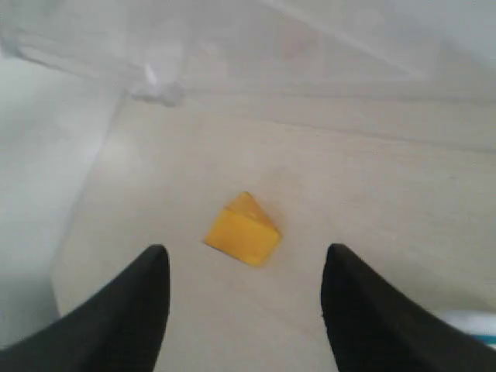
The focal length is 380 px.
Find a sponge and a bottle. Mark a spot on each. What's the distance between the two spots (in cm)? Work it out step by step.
Sponge: at (242, 231), depth ~ 28.0 cm
Bottle: at (474, 322), depth ~ 16.9 cm
Gap across the image ~ 10.5 cm
Depth gap = 28.0 - 16.9 = 11.1 cm
Straight-line distance = sqrt(gap across the image**2 + depth gap**2) = sqrt(10.5**2 + 11.1**2) = 15.3 cm
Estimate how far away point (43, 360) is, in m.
0.061
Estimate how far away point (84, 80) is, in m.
0.867
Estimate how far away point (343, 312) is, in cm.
9.7
